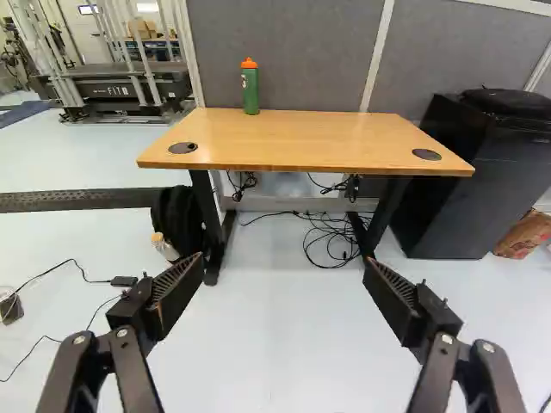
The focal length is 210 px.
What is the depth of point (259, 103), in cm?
107.1
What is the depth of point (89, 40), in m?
4.986
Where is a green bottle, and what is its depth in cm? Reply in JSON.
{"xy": [250, 68], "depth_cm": 86.5}
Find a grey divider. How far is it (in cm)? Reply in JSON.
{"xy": [311, 46], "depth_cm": 92.2}
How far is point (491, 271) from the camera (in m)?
1.191
